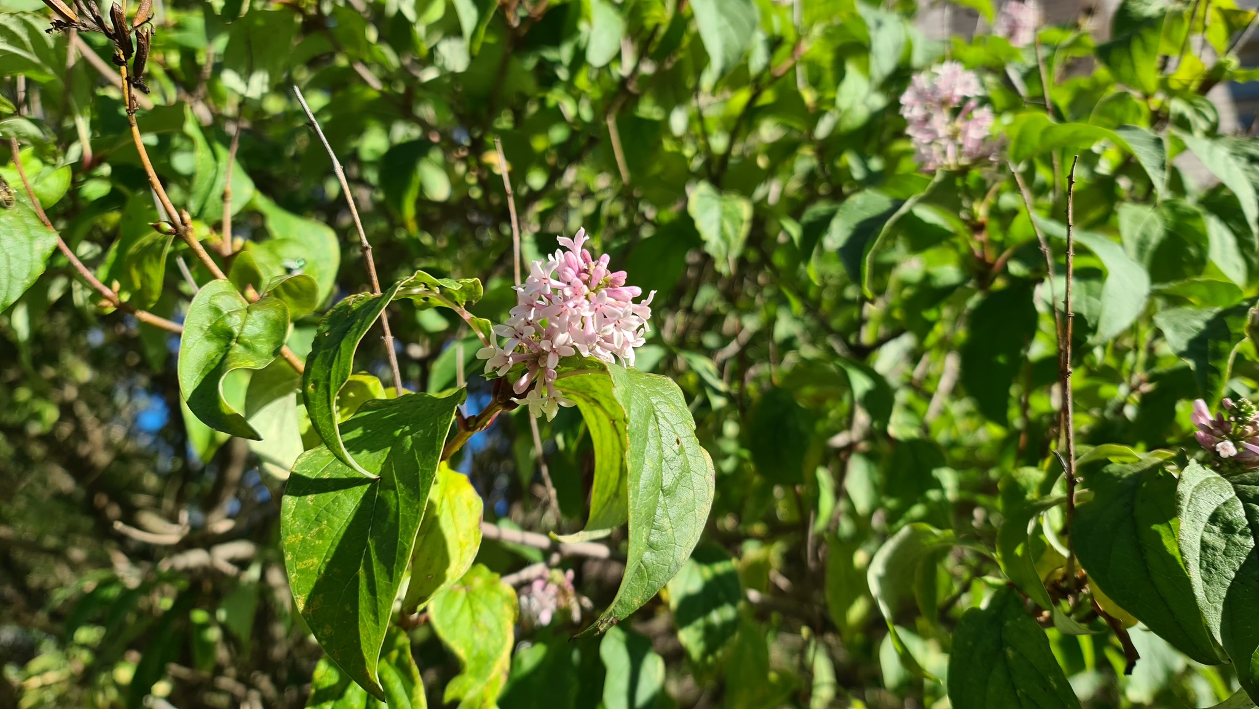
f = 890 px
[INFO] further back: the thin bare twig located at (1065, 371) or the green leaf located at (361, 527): the thin bare twig
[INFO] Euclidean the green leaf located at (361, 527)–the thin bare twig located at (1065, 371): 187 mm
